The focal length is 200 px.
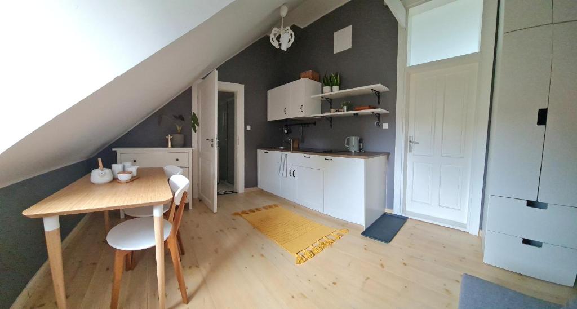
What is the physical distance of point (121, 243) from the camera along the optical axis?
3.83ft

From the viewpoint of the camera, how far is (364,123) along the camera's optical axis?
9.70ft

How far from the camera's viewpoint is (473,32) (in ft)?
7.25

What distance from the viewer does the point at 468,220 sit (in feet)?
7.40

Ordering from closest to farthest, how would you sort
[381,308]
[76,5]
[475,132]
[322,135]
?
[76,5]
[381,308]
[475,132]
[322,135]

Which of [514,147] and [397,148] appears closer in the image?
[514,147]

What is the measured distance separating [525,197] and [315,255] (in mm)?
1681

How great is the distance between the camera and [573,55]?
1356mm

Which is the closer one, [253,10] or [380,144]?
[253,10]

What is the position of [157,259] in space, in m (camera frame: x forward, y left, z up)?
(1.15, 0.74, -0.60)

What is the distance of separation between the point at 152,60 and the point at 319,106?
275 centimetres

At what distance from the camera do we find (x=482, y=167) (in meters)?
2.14

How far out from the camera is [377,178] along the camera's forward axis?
8.29ft

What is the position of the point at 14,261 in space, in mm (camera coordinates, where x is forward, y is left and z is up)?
(1206, 1636, -638)

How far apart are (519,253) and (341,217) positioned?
1.47 meters

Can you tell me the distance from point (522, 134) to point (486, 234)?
0.84 m

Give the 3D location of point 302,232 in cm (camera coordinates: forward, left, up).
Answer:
(225, -15, -87)

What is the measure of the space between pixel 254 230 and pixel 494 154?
2313mm

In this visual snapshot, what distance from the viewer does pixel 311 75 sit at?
3373mm

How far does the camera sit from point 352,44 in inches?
121

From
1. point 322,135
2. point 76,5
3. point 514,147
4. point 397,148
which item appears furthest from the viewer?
point 322,135

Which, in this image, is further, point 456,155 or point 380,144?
point 380,144

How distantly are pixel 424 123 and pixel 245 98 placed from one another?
2929 millimetres
